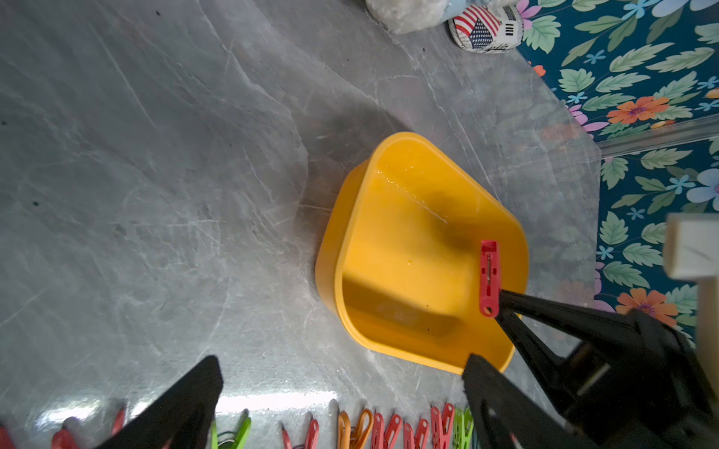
**What margin of depth does the spot at (366, 86) have over the spot at (59, 152)? Roughly is fine.**
Roughly 116 mm.

**What margin of depth does the spot at (594, 318) have over the spot at (534, 418)? Roughly is fine.**
Roughly 86 mm.

**What margin of depth does the spot at (564, 209) have over the spot at (602, 317)? Roughly is fine.**
Roughly 358 mm.

**The spot at (194, 143) — depth? Roughly is fine.**
The camera is 185 mm from the spot at (194, 143).

**Tell me how far it is between the spot at (194, 143) and the spot at (564, 209). Roughly is fine.**
My estimate is 644 mm.

**Estimate the true distance between the spot at (594, 318) and the spot at (59, 152). Roughly is fine.**
That's roughly 336 mm.

